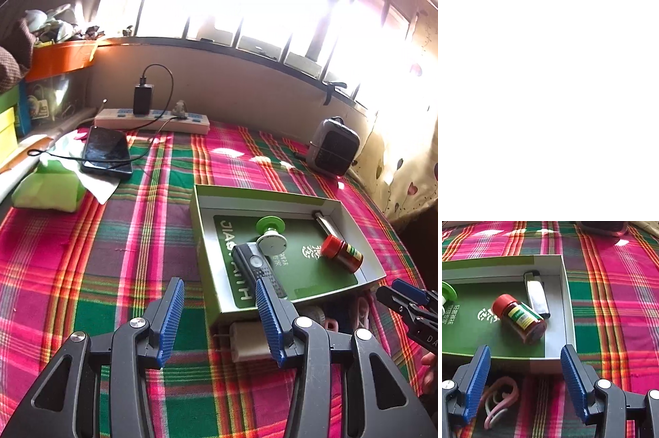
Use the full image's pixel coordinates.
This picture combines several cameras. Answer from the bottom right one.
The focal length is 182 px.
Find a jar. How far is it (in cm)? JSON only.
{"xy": [522, 319], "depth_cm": 17.0}
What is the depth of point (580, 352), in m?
0.18
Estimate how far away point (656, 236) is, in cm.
35.4
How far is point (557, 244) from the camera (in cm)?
32.9
